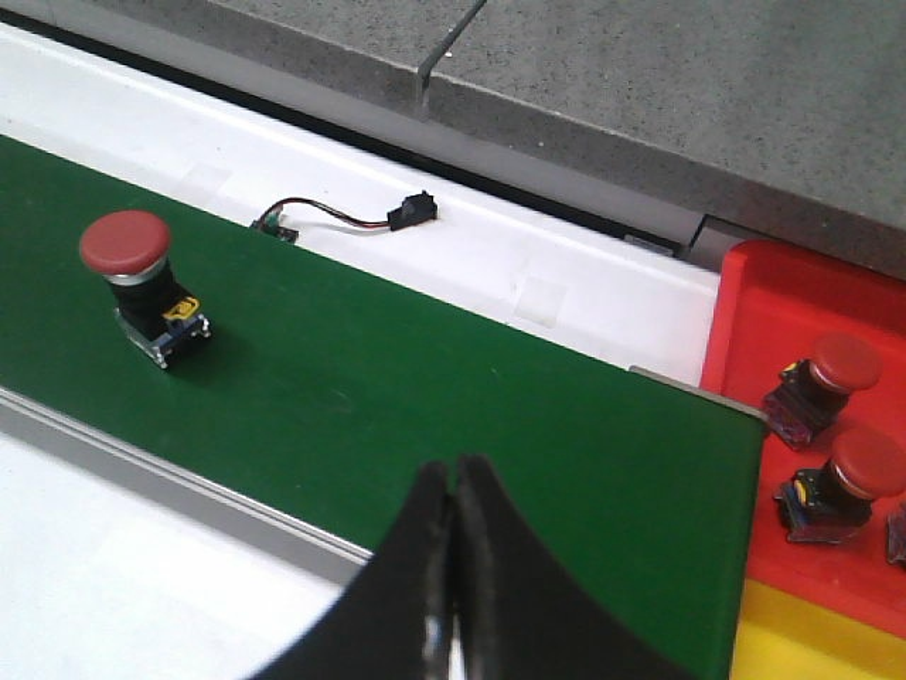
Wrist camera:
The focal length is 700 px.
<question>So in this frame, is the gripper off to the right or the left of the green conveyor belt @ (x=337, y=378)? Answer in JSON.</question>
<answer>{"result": "right"}</answer>
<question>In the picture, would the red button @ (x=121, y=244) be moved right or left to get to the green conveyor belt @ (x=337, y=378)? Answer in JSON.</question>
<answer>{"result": "right"}</answer>
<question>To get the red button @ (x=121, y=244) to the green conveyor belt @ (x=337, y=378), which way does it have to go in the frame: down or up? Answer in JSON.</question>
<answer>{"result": "down"}</answer>
